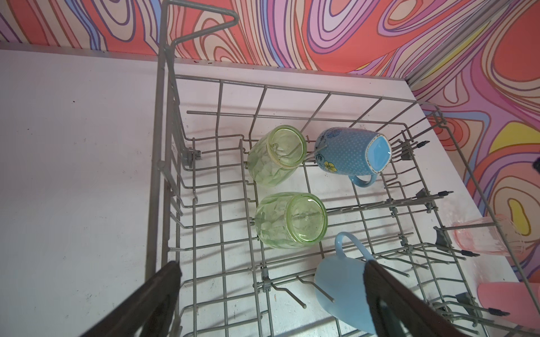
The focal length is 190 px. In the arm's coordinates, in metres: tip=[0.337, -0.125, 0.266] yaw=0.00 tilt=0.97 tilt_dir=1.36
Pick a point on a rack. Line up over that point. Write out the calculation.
Rack: at (199, 166)
Spot straight below the gripper: (225, 269)
Error right in the picture ~ -0.064 m
Error up in the picture ~ 0.164 m
Picture right, in the arm's axes = (cos(yaw), sin(yaw)) = (cos(0.00), sin(0.00)) = (1.000, 0.000)
Picture up, in the arm's axes = (-sin(yaw), cos(yaw)) = (0.000, 1.000)
Move = error right * picture right + error up * picture up = -0.064 * (1.000, 0.000) + 0.164 * (0.000, 1.000) = (-0.064, 0.164) m
Target = tip + move = (0.337, -0.125) + (-0.064, 0.164) = (0.273, 0.039) m
Distance to move = sqrt((-0.064)**2 + 0.164**2) = 0.176 m
Lined up before the move (within 0.02 m)? 0.176 >= 0.02, so no
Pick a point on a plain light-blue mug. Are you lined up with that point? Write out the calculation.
Plain light-blue mug: at (340, 270)
Spot straight below the gripper: (225, 269)
Error right in the picture ~ 0.155 m
Error up in the picture ~ -0.001 m
Picture right, in the arm's axes = (cos(yaw), sin(yaw)) = (cos(0.00), sin(0.00)) = (1.000, 0.000)
Picture up, in the arm's axes = (-sin(yaw), cos(yaw)) = (0.000, 1.000)
Move = error right * picture right + error up * picture up = 0.155 * (1.000, 0.000) + (-0.001) * (0.000, 1.000) = (0.155, -0.001) m
Target = tip + move = (0.337, -0.125) + (0.155, -0.001) = (0.492, -0.126) m
Distance to move = sqrt(0.155**2 + (-0.001)**2) = 0.155 m
Lined up (within 0.02 m)? 0.155 >= 0.02, so no
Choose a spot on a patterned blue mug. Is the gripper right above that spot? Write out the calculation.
Patterned blue mug: at (355, 152)
Spot straight below the gripper: (225, 269)
Error right in the picture ~ 0.159 m
Error up in the picture ~ 0.144 m
Picture right, in the arm's axes = (cos(yaw), sin(yaw)) = (cos(0.00), sin(0.00)) = (1.000, 0.000)
Picture up, in the arm's axes = (-sin(yaw), cos(yaw)) = (0.000, 1.000)
Move = error right * picture right + error up * picture up = 0.159 * (1.000, 0.000) + 0.144 * (0.000, 1.000) = (0.159, 0.144) m
Target = tip + move = (0.337, -0.125) + (0.159, 0.144) = (0.496, 0.019) m
Distance to move = sqrt(0.159**2 + 0.144**2) = 0.215 m
Lined up (within 0.02 m)? 0.215 >= 0.02, so no
